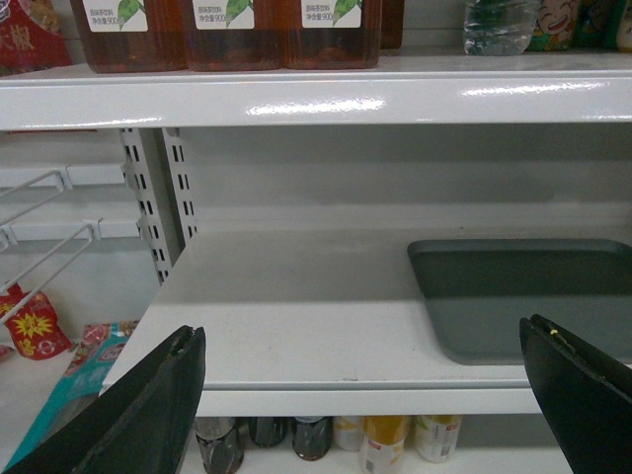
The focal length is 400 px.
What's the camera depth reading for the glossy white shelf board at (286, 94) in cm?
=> 24.0 cm
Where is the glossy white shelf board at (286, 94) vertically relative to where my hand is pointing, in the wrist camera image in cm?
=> up: 2.5 cm
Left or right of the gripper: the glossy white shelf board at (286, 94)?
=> left
